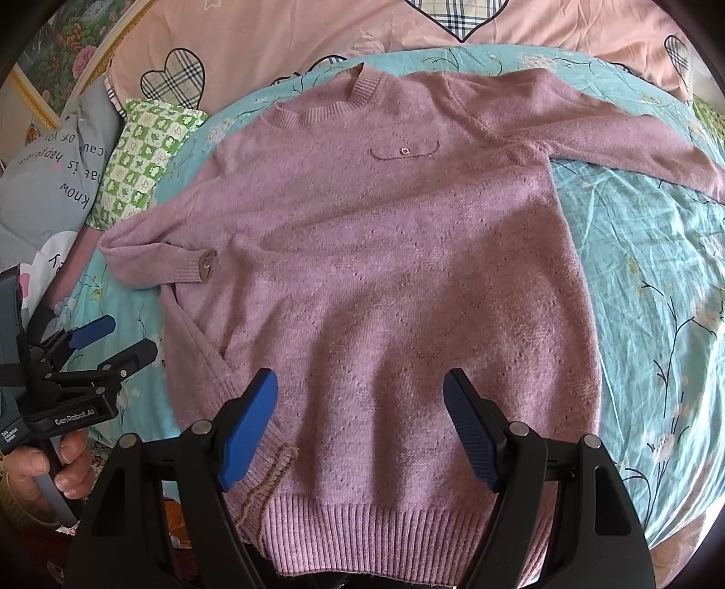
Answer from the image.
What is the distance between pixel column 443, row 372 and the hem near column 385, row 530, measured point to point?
9.9 centimetres
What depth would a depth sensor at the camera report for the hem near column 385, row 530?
11.6 centimetres
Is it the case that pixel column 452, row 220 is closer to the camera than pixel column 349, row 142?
yes
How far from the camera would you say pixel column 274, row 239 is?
22.4 centimetres
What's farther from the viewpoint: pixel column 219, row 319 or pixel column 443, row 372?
pixel column 219, row 319
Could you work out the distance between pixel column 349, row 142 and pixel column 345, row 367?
21.5 centimetres
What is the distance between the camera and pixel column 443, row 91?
23.3 centimetres
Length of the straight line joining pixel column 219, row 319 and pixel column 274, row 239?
8.1 centimetres
